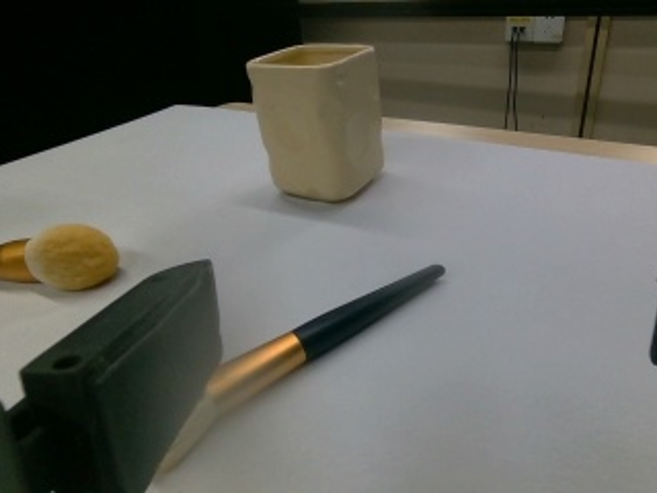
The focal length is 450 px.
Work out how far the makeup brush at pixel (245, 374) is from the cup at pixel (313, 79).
0.203 m.
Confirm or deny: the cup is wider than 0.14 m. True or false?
False.
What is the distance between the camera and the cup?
0.308 m.
